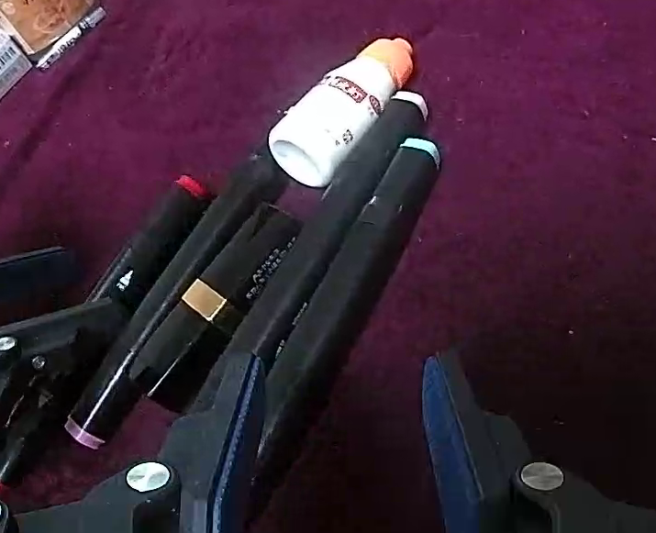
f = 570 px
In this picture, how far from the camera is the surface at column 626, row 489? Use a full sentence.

The camera is separated from the surface at column 626, row 489 by 11.6 centimetres.

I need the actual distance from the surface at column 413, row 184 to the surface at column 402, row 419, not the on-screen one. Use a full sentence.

A string stretched from the surface at column 413, row 184 to the surface at column 402, row 419 would measure 7.3 centimetres.

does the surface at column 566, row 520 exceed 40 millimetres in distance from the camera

yes

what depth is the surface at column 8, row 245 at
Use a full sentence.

The camera sees the surface at column 8, row 245 at a depth of 26.8 centimetres.

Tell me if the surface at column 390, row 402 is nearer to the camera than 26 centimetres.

yes

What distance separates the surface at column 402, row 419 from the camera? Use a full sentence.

The surface at column 402, row 419 lies at roughly 14.9 centimetres from the camera.

